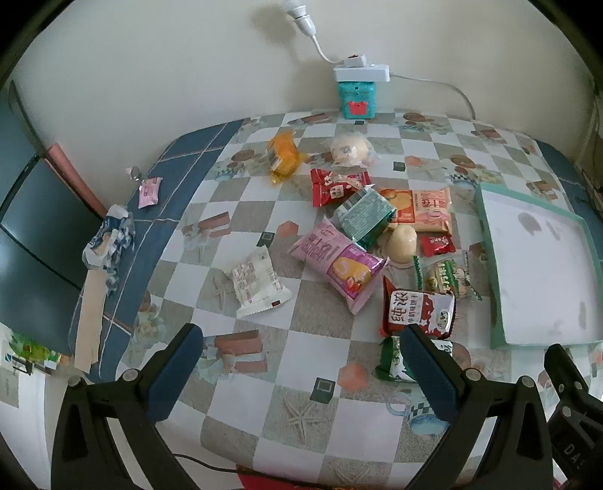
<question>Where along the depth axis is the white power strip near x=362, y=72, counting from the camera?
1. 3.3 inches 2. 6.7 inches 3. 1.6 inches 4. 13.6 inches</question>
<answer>4</answer>
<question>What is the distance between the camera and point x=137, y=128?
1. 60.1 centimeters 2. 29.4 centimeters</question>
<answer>1</answer>
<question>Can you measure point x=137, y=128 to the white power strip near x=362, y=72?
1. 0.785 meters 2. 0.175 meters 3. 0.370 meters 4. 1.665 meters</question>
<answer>1</answer>
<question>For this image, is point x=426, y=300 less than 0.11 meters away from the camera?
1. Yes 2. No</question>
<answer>2</answer>
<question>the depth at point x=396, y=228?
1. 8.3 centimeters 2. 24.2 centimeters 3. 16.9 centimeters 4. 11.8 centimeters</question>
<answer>2</answer>
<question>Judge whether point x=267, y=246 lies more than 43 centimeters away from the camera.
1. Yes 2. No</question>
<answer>2</answer>
